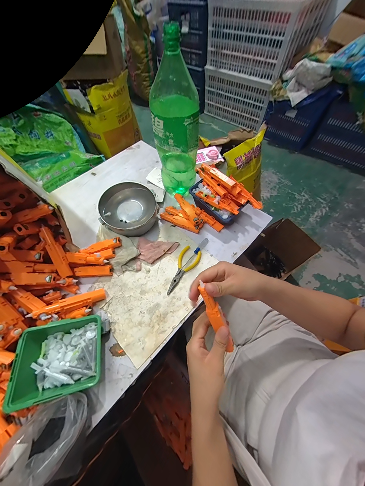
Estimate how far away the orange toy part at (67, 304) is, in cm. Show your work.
Edge pixels: (29, 315), (106, 296)
Actual size ~ 16.3 cm
Size in pixels = sqrt((106 - 29)**2 + (315 - 296)**2) = 79 px
Focal length ~ 160 px
Distance from the camera = focal length * actual size / size in pixels = 160 * 16.3 / 79 = 33.0 cm
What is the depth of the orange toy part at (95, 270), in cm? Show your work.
Edge pixels: (73, 272), (112, 270)
Actual size ~ 9.4 cm
Size in pixels = sqrt((112 - 73)**2 + (272 - 270)**2) = 39 px
Distance from the camera = focal length * actual size / size in pixels = 160 * 9.4 / 39 = 38.6 cm
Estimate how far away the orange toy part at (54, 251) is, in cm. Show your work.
Edge pixels: (42, 225), (68, 277)
Actual size ~ 13.0 cm
Size in pixels = sqrt((68 - 42)**2 + (277 - 225)**2) = 58 px
Distance from the camera = focal length * actual size / size in pixels = 160 * 13.0 / 58 = 35.9 cm
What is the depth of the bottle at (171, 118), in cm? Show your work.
Edge pixels: (166, 23), (183, 195)
Actual size ~ 42.8 cm
Size in pixels = sqrt((183 - 166)**2 + (195 - 23)**2) = 173 px
Distance from the camera = focal length * actual size / size in pixels = 160 * 42.8 / 173 = 39.6 cm
